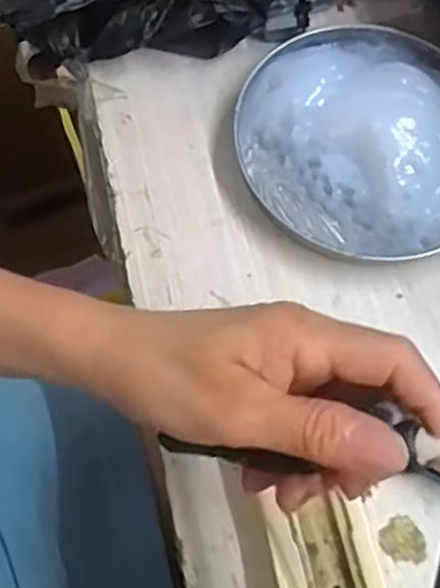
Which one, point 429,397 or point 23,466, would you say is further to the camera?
point 23,466

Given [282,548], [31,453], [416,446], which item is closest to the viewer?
[416,446]

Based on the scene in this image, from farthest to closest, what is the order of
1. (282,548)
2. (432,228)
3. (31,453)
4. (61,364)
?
(31,453) > (432,228) > (282,548) > (61,364)

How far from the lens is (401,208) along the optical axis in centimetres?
38.1

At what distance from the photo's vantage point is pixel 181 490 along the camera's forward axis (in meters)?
0.348

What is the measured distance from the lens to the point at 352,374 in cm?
24.4

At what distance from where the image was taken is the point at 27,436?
0.442m

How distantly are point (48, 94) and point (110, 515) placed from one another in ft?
0.937

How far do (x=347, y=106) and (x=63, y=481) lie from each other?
28.1 centimetres

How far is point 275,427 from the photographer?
23.8 cm

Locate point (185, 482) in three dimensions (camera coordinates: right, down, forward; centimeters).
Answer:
(-1.8, 8.7, 34.9)

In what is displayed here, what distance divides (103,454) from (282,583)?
0.525 feet

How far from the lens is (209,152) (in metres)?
0.400

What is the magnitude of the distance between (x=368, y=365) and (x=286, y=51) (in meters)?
0.233

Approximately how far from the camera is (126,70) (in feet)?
1.359

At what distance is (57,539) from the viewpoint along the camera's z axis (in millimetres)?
447

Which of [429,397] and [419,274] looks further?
[419,274]

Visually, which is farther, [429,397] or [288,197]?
[288,197]

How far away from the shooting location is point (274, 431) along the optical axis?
0.780 feet

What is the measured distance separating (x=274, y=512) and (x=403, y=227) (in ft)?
0.518

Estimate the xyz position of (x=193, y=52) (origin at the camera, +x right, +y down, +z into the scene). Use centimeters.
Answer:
(-1.6, -14.8, 41.6)

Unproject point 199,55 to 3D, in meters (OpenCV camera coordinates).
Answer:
(-0.012, -0.147, 0.419)

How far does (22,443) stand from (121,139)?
19.7cm
